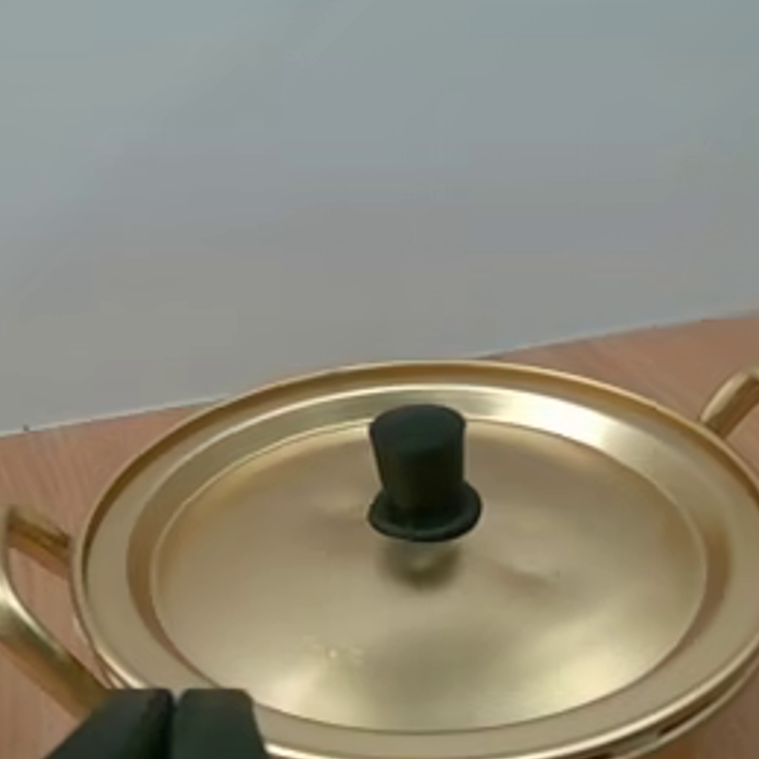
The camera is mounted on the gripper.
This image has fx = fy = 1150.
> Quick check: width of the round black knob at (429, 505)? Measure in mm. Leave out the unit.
20
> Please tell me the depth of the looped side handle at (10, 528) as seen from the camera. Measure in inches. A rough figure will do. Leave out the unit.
11
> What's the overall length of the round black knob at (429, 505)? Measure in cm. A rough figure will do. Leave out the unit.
3
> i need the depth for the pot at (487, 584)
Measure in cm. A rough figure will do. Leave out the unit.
25
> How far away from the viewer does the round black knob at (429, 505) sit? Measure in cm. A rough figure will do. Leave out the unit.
27
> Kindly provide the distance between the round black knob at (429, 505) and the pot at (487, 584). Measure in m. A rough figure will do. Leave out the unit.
0.02
